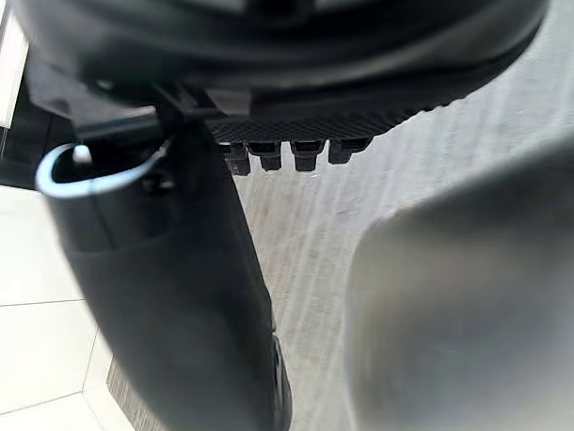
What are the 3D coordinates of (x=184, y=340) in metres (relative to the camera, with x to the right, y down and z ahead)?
(-0.021, 0.025, 0.057)

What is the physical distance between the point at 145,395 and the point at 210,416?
0.051ft

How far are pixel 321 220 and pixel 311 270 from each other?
5.44 inches

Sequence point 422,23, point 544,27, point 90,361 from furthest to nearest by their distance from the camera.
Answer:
point 90,361 → point 544,27 → point 422,23

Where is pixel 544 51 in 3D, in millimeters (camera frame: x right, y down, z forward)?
(503, -322, 546)

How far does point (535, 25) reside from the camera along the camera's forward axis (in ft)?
0.182

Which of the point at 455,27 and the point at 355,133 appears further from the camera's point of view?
the point at 355,133

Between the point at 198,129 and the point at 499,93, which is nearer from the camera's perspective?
the point at 198,129

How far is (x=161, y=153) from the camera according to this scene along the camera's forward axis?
50mm

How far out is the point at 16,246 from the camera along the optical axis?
34.32 inches

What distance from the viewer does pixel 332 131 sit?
0.260 ft

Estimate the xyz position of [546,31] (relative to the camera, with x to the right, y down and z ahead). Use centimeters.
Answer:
(51.1, -36.3, 54.8)

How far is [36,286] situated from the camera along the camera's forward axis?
36.38 inches

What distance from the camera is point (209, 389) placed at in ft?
0.207

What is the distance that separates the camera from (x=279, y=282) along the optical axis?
82.4cm

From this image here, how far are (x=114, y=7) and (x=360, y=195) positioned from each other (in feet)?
2.336

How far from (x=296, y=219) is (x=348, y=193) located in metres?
0.171

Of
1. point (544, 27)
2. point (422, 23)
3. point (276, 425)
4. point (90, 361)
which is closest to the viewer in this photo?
point (422, 23)

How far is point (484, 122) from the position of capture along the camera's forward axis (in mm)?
592

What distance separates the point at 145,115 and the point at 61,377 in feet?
4.590

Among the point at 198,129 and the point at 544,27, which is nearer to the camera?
the point at 198,129

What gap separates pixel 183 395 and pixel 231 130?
0.063 metres

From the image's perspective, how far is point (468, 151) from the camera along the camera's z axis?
60.0cm
